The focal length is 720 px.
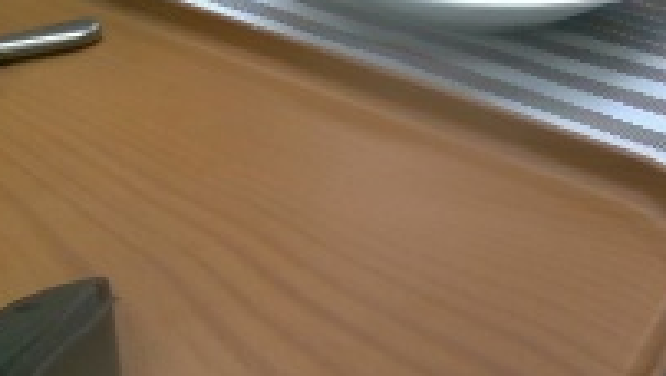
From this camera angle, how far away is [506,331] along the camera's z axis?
176 millimetres

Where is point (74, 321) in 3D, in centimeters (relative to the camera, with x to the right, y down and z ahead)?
(-2.8, 1.5, 8.0)

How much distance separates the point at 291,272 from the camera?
0.645ft

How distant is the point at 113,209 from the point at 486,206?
0.112 metres

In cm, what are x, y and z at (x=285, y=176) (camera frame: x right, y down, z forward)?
(-1.5, -0.3, 23.2)

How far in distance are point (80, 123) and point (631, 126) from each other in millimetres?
195

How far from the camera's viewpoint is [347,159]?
0.238 metres

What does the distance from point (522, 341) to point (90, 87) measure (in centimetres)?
19.1

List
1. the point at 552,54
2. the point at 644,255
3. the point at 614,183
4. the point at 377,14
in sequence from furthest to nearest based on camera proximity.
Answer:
the point at 377,14 → the point at 552,54 → the point at 614,183 → the point at 644,255

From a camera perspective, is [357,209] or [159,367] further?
[357,209]

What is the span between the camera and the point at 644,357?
16.4 centimetres

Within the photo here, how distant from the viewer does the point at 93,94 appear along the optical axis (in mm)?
278

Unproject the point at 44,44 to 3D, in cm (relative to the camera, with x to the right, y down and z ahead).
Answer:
(-11.4, -5.6, 30.3)

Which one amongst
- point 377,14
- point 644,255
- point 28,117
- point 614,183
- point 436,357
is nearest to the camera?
point 436,357

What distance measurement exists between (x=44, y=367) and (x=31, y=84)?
9.26 inches

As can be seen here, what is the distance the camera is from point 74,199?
0.226 m

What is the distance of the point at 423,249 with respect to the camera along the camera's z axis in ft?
0.660

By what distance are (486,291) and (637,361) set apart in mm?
42

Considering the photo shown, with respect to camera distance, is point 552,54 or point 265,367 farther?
point 552,54

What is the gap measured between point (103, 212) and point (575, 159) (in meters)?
0.146

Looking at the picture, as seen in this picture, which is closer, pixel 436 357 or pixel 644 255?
pixel 436 357

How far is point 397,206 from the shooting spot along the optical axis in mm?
217

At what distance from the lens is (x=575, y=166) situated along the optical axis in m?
0.224
